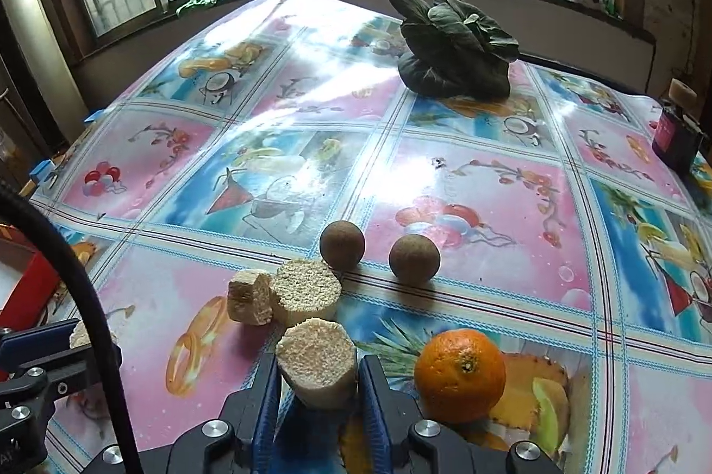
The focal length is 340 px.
Q: Cropping steadily from the left border, which object starts losing pixels first: the brown fruit @ (342, 241) or the dark green plant @ (460, 53)?
A: the brown fruit
Q: Suppose the robot picks up the brown fruit @ (342, 241), then the orange @ (460, 374). Which way does its hand move between the picks, right or left?
A: right
